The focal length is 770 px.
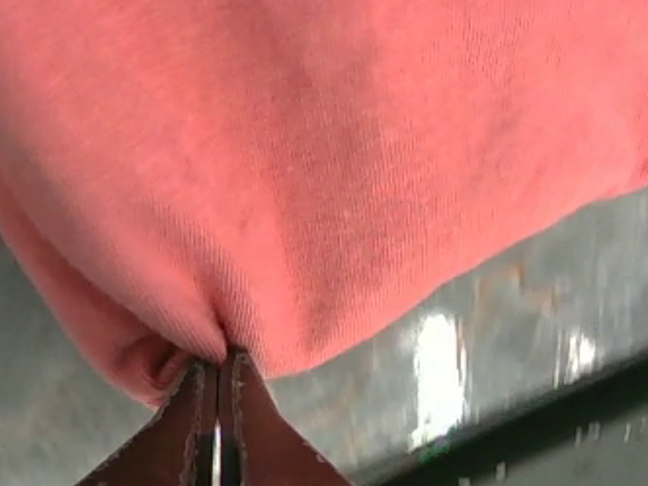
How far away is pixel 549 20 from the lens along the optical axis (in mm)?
154

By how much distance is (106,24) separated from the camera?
114 mm

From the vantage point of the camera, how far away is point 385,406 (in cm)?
18.5

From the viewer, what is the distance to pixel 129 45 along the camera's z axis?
0.383ft

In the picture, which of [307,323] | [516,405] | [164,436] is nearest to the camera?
[164,436]

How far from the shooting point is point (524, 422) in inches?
8.32

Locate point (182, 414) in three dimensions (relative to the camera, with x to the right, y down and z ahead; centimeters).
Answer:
(-2.0, 2.4, 10.6)

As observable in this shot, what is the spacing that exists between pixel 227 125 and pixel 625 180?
9.8 centimetres

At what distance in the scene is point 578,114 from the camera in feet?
0.532

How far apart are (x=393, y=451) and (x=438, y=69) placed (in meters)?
0.097

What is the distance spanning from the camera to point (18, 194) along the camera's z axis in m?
0.120

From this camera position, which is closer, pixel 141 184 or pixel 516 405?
pixel 141 184

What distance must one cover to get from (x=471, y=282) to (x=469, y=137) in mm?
47

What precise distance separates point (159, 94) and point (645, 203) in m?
0.135

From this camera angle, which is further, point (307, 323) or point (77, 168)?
point (307, 323)

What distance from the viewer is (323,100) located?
0.133 meters

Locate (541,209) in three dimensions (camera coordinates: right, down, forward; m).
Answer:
(0.045, -0.007, 0.166)

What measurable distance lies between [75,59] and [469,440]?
0.466 ft

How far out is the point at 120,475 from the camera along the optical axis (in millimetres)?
85

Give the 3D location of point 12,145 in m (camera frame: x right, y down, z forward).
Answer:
(-0.048, -0.015, 0.114)

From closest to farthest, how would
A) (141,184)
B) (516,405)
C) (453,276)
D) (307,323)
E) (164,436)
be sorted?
(164,436) → (141,184) → (307,323) → (453,276) → (516,405)

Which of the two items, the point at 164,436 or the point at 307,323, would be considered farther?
the point at 307,323
